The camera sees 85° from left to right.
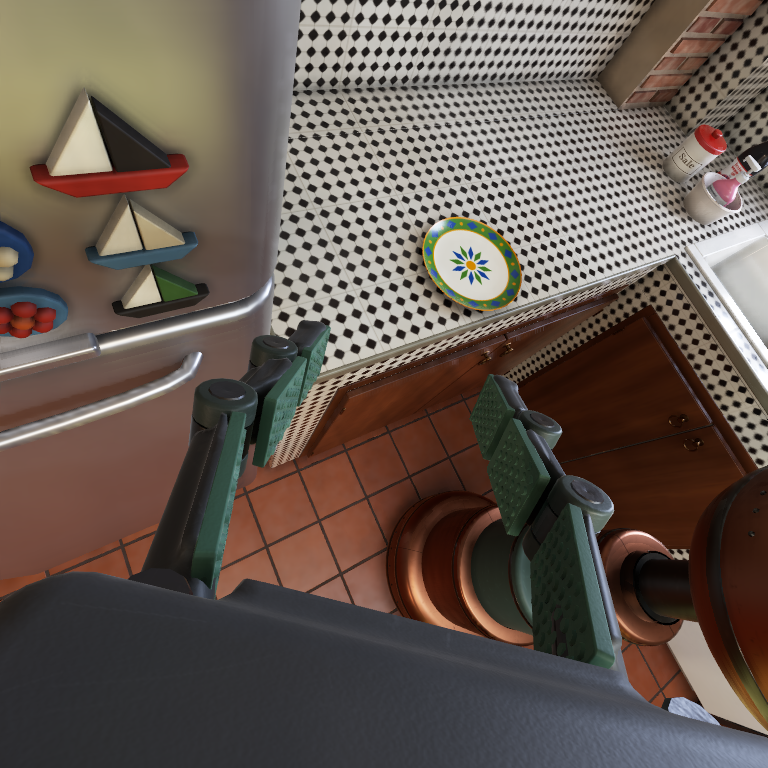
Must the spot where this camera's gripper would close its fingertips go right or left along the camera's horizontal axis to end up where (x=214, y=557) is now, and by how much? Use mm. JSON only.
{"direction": "left", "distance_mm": 35}

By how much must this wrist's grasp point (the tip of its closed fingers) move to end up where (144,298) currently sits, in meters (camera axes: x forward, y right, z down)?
(0.097, -0.162, -0.059)

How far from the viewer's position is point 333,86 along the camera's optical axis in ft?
3.23

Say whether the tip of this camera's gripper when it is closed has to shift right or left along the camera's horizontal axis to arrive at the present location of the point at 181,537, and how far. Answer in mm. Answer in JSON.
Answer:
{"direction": "left", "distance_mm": 43}

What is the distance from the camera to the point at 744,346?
111.1 cm

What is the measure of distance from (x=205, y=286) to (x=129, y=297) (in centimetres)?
4.7

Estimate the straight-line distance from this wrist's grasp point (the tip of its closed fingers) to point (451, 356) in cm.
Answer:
86.8

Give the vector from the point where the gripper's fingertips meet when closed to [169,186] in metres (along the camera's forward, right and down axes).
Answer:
(0.039, -0.116, -0.103)

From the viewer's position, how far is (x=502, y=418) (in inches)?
6.17

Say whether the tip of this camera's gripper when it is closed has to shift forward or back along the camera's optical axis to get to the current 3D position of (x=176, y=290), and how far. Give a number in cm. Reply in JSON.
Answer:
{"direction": "forward", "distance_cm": 10.2}

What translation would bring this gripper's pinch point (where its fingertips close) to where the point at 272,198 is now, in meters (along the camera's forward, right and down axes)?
(0.091, -0.078, -0.121)

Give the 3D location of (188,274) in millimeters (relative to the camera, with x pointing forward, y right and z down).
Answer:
(277, -131, -73)

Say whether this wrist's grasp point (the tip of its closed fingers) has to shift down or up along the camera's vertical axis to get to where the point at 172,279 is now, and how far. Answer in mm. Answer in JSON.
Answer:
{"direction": "up", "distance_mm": 70}

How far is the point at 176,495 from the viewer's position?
8.4cm

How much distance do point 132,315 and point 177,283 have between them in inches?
1.48

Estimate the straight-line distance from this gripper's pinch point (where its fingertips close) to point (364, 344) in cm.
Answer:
61.4

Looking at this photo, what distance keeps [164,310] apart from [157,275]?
0.119 ft

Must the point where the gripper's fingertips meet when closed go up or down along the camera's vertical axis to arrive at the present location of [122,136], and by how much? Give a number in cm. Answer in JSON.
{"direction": "up", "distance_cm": 10.3}

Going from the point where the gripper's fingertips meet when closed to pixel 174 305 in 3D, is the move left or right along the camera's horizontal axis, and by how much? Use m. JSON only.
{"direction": "left", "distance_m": 0.151}

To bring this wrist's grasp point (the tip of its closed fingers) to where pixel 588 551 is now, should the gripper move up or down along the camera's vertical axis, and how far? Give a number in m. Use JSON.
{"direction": "down", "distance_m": 0.035}
